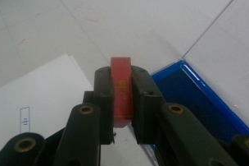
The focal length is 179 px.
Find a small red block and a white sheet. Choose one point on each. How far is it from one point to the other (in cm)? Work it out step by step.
Small red block: at (120, 80), depth ≈ 9.5 cm
White sheet: at (11, 108), depth ≈ 19.1 cm
Difference across the image ≈ 11.4 cm
Depth difference = 19.1 − 9.5 = 9.6 cm
Total distance = √(difference across the image² + depth difference²) = √(11.4² + 9.6²) = 14.9 cm
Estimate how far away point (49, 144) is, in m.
0.062
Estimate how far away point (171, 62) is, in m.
0.214
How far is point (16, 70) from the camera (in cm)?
21.9
